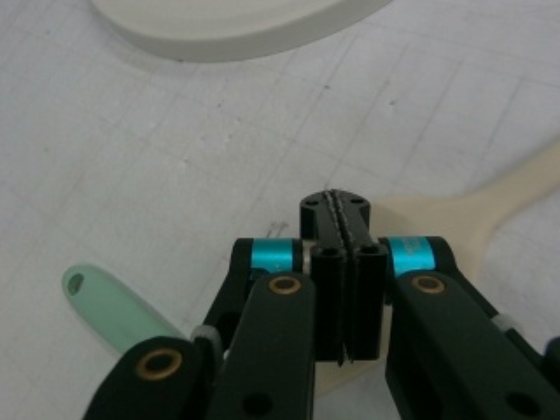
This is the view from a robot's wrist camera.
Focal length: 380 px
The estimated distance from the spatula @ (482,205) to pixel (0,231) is 7.4 inches.
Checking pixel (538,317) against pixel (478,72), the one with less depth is pixel (538,317).
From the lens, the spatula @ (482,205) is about 4.2 inches away.
